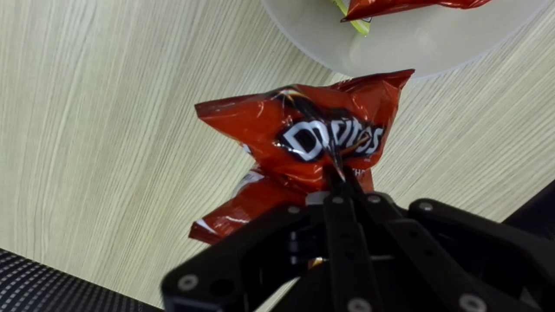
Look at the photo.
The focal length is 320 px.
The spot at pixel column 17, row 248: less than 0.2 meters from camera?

No

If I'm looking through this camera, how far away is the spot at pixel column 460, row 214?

Around 11.7 centimeters.

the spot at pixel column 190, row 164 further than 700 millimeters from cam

No

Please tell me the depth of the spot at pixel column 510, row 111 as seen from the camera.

Roughly 31.2 centimeters.

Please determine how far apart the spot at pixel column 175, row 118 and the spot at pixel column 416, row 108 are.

Looks like 25.6 centimeters.

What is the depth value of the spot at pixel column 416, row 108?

It's 32.0 centimeters away.

